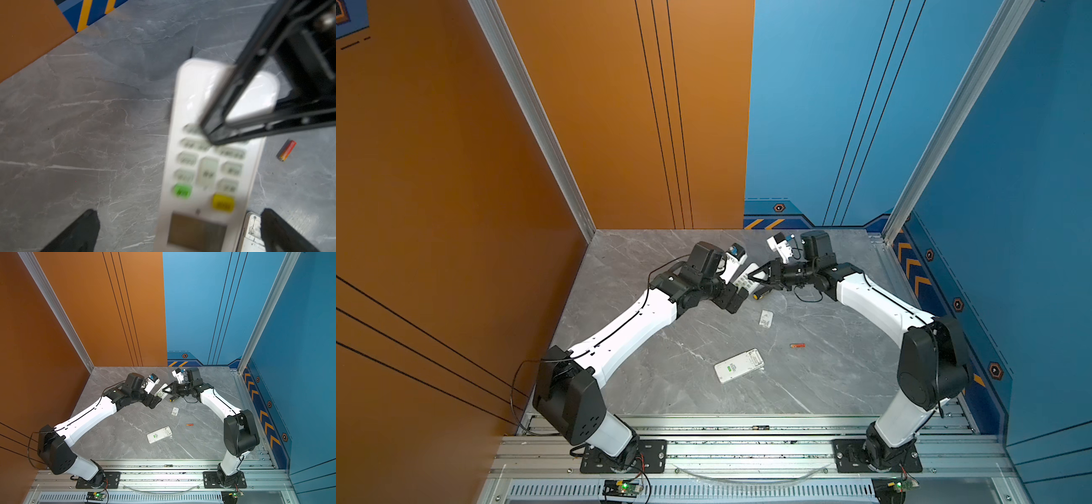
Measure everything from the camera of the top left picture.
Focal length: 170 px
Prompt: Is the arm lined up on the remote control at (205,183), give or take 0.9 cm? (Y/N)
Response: N

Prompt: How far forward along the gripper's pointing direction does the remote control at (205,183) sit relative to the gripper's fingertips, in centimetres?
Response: 1.5 cm

